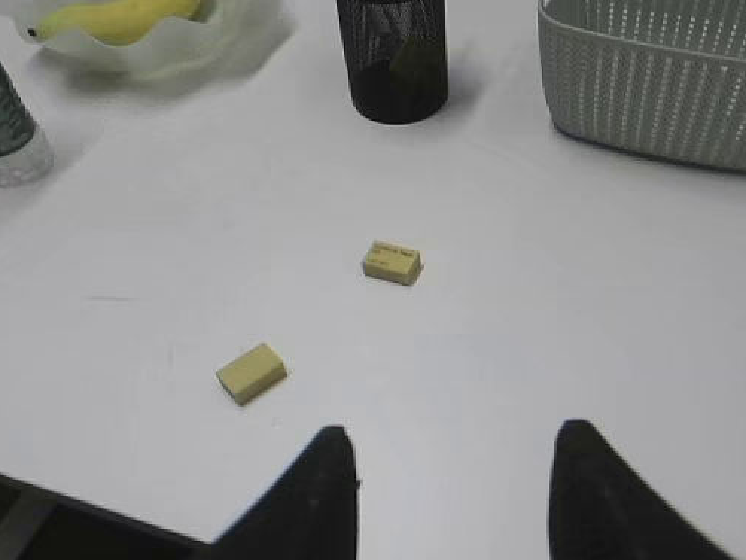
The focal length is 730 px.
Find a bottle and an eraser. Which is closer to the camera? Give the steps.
Bottle: pixel (17, 145), depth ~ 48.8 cm
Eraser: pixel (255, 371), depth ~ 39.5 cm
Comparison: 39.5 < 48.8
Answer: eraser
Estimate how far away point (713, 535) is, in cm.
34.3
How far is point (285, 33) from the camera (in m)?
0.624
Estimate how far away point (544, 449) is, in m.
0.374
